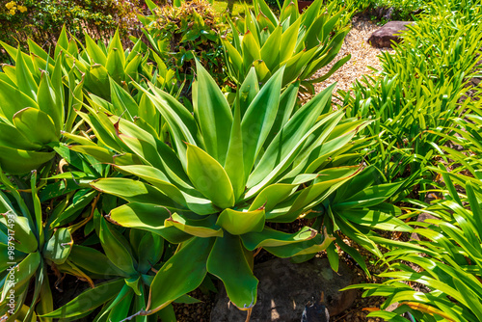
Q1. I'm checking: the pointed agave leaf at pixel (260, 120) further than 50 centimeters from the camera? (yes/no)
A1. yes

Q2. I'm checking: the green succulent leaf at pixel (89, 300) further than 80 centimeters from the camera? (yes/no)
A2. yes

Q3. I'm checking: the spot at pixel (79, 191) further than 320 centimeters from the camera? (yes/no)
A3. no

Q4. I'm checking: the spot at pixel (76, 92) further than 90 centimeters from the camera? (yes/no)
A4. yes

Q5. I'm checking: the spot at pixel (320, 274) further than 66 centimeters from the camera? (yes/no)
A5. yes

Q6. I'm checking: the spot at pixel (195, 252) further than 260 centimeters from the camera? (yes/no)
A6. no

